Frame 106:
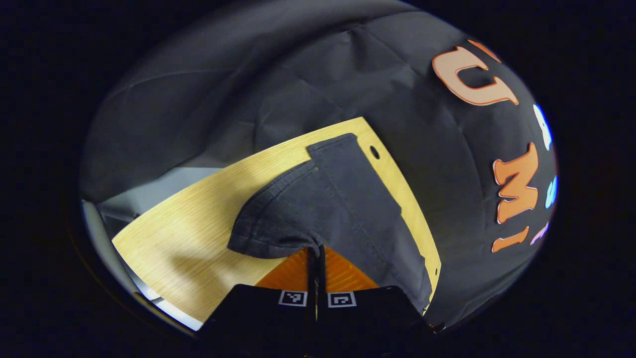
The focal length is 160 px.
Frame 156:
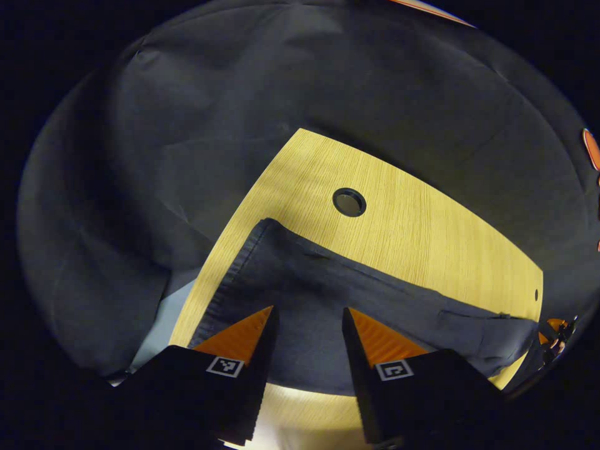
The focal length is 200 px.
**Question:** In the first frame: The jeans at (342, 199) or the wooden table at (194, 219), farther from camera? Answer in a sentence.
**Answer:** Comparing the jeans at (342, 199) with the wooden table at (194, 219), the object at greater depth is the jeans.

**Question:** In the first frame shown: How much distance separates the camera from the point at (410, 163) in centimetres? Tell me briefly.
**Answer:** The depth of the point at (410, 163) is 60.1 cm.

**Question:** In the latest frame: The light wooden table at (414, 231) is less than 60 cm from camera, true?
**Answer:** yes

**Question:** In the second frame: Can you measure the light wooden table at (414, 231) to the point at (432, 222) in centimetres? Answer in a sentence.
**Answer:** The straight-line distance between the light wooden table at (414, 231) and the point at (432, 222) is 6.1 cm.

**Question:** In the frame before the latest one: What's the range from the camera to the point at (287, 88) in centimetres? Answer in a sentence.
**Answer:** The distance from the camera to the point at (287, 88) is 53.5 cm.

